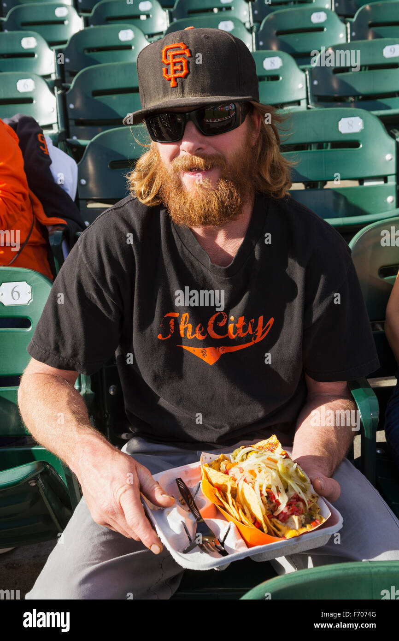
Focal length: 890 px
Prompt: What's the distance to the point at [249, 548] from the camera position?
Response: 3.4 ft

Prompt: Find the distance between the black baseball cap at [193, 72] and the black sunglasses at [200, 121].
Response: 0.2 ft

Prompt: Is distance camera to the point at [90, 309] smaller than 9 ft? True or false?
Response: True

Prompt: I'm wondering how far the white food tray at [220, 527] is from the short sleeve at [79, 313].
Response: 1.2 ft

